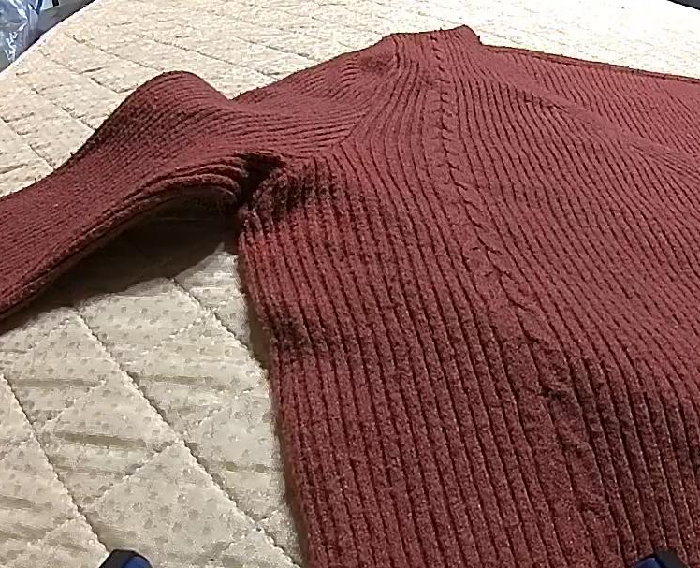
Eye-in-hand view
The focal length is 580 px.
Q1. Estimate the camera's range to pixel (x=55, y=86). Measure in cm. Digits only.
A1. 32.2

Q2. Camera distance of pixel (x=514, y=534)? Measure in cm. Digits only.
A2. 10.1

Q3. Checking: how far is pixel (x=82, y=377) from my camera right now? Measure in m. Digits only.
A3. 0.145

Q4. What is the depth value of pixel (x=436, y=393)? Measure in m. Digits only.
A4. 0.126

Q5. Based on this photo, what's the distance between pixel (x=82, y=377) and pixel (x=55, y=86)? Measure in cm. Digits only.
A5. 26.3

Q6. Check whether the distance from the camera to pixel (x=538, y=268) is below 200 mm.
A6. yes

